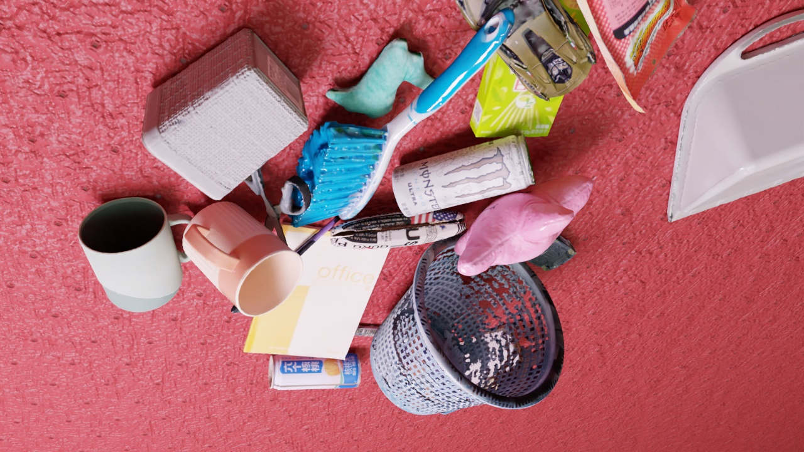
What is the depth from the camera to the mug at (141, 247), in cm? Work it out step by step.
Opposite edges: (135, 197), (135, 312)
True span across the line of sight ≈ 12.6 cm
Span in pixels = 312 - 197 = 115 px
Focal length ≈ 580 px
Depth = focal length · true span / span in pixels = 580 · 12.6 / 115 = 63.5 cm
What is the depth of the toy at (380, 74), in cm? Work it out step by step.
Opposite edges: (347, 110), (421, 53)
True span across the line of sight ≈ 8.9 cm
Span in pixels = √((421 - 347)² + (110 - 53)²) = 93 px
Depth = focal length · true span / span in pixels = 580 · 8.9 / 93 = 55.5 cm
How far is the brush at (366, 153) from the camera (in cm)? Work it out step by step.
Opposite edges: (504, 10), (325, 219)
True span across the line of sight ≈ 26.0 cm
Span in pixels = √((504 - 325)² + (219 - 10)²) = 275 px
Depth = focal length · true span / span in pixels = 580 · 26.0 / 275 = 54.8 cm
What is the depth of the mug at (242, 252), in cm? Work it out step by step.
Opposite edges: (197, 212), (285, 300)
True span across the line of sight ≈ 12.9 cm
Span in pixels = √((285 - 197)² + (300 - 212)²) = 124 px
Depth = focal length · true span / span in pixels = 580 · 12.9 / 124 = 60.3 cm
